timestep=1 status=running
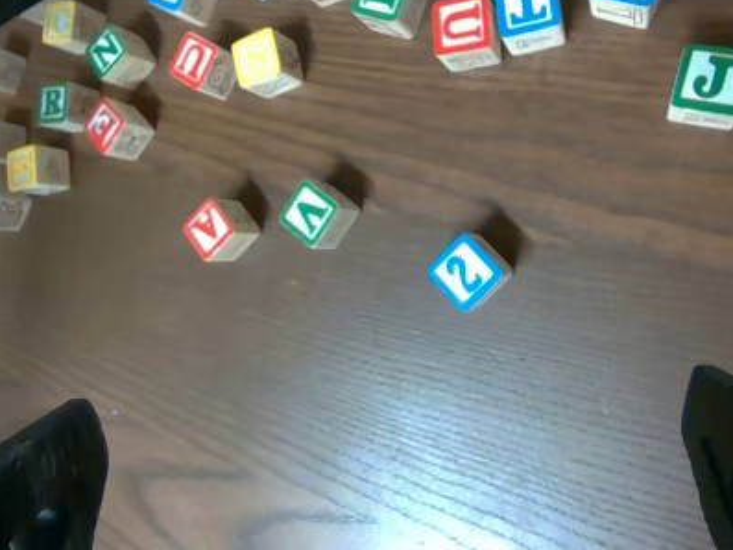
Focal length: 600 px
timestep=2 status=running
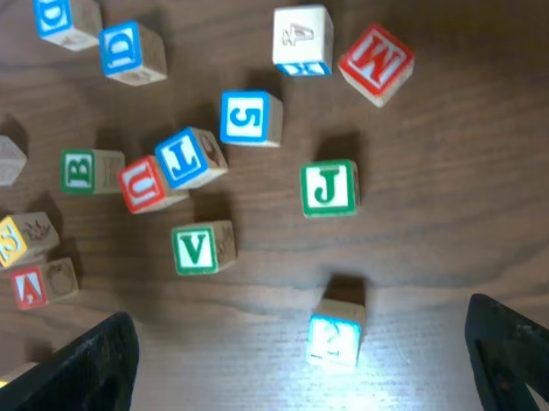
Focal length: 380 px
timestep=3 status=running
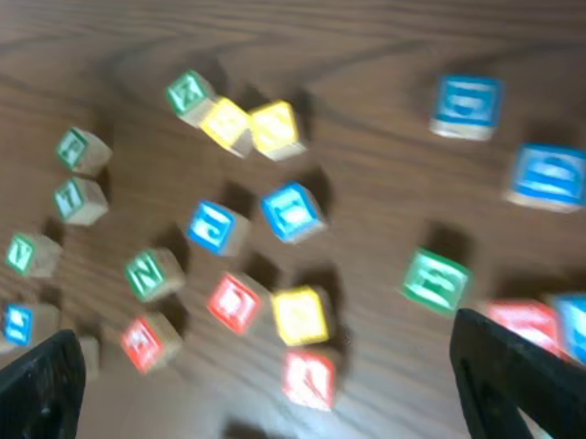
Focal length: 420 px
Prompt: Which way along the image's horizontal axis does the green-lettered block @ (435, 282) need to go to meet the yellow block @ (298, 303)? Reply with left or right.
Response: left

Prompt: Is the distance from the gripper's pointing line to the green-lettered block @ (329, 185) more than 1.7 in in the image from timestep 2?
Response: no

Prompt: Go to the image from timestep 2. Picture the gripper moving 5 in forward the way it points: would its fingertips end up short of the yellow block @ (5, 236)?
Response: yes

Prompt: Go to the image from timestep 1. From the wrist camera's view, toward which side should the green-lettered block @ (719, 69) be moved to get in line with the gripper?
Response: left

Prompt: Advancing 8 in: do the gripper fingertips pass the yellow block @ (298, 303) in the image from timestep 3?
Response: yes

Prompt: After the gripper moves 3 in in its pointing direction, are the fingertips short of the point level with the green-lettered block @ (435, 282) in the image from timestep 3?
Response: yes

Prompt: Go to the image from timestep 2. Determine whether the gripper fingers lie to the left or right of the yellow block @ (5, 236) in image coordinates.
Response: right

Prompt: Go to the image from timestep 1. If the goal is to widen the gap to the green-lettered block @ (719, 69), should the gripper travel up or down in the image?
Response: down

